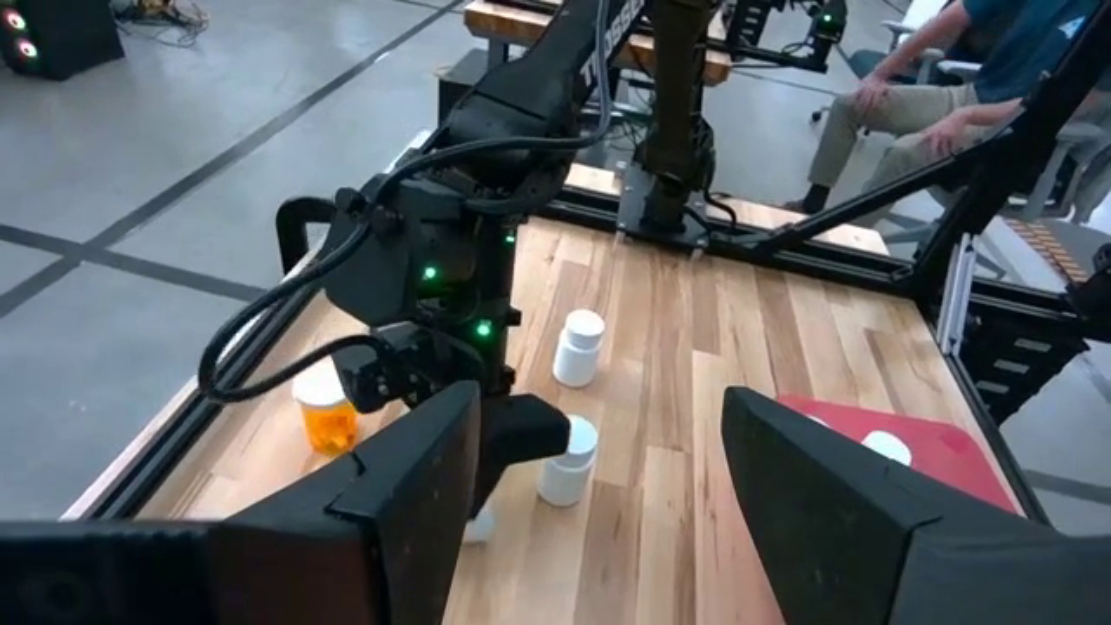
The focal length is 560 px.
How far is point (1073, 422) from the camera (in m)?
2.007
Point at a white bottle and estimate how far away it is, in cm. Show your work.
Location: (584, 328)
Opposite edges: (570, 386), (588, 310)
Apparent span = sqrt((588 - 570)**2 + (386 - 310)**2) = 78 px
Physical span ~ 7.8 cm
Distance = focal length * physical span / apparent span = 560 * 7.8 / 78 = 56.0 cm
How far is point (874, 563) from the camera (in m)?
0.064
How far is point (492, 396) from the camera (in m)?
0.348
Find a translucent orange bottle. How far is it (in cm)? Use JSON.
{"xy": [330, 414], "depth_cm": 42.3}
